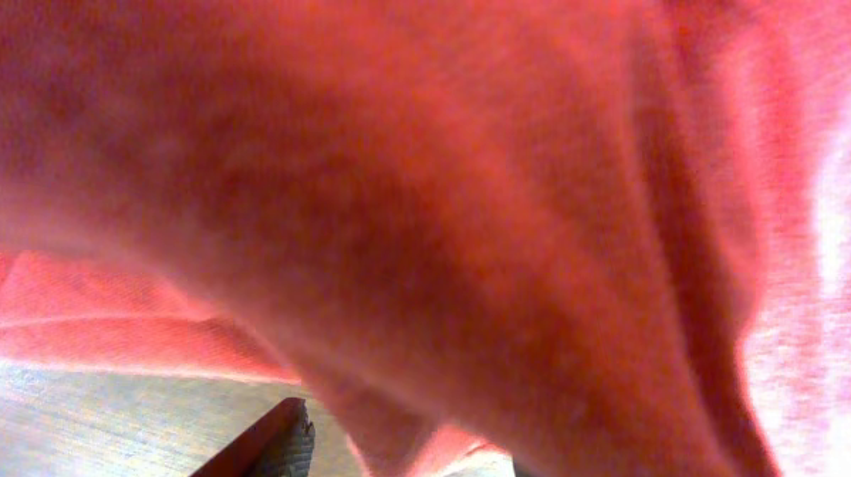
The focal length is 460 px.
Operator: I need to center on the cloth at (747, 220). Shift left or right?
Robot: Right, no doubt.
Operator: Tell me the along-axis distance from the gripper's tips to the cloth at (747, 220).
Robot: Approximately 0.015 meters.
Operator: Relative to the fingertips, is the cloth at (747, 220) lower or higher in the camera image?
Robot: In the camera image, the cloth at (747, 220) appears higher than the fingertips.
